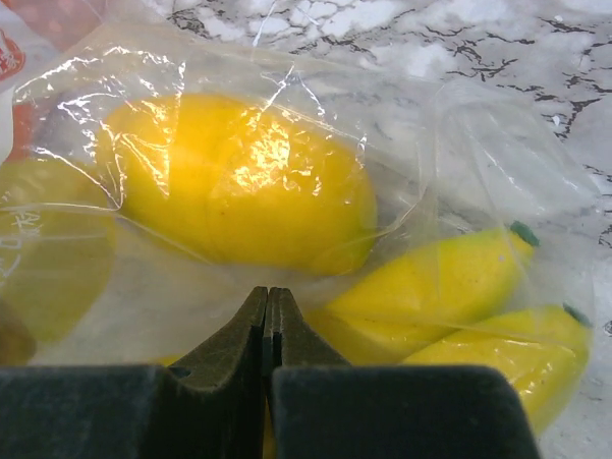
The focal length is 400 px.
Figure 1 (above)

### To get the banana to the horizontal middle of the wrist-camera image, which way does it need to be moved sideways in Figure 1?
Left.

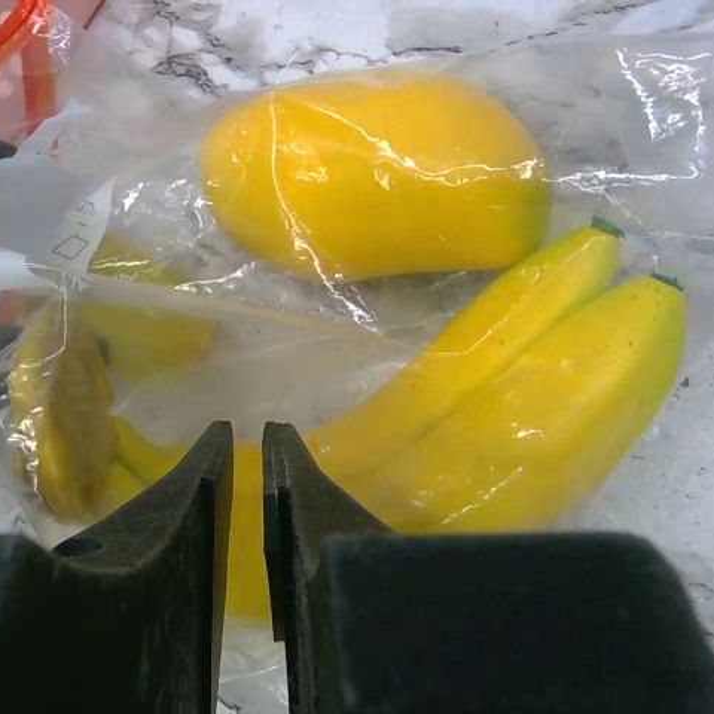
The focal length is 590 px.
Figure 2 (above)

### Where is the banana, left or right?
Right.

